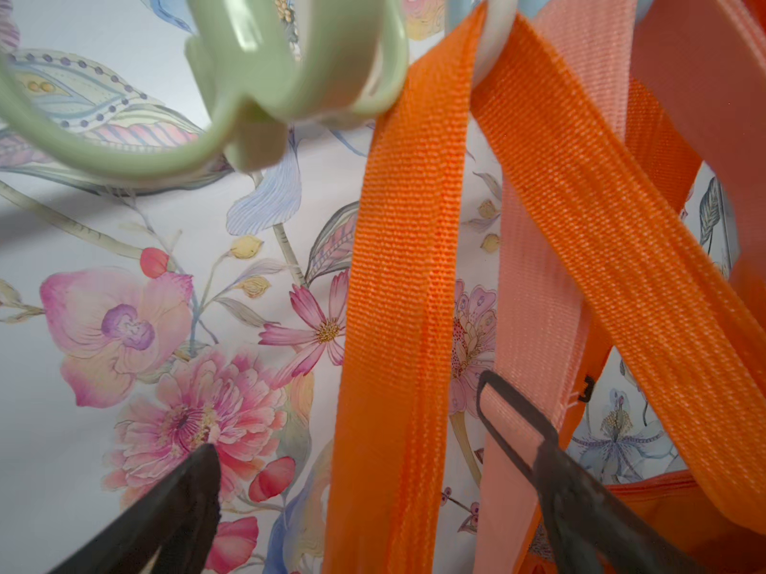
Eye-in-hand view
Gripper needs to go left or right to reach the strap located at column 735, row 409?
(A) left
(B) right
B
